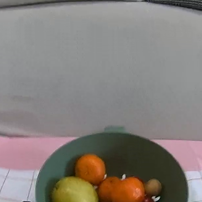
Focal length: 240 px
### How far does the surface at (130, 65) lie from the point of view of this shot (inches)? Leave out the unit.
21.0

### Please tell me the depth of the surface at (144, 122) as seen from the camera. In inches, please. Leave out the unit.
21.4

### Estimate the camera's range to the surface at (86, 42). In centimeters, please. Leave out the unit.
53.0

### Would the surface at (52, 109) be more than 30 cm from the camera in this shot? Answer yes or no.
yes

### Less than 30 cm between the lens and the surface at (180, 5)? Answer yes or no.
no

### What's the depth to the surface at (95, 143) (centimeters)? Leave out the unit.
37.5

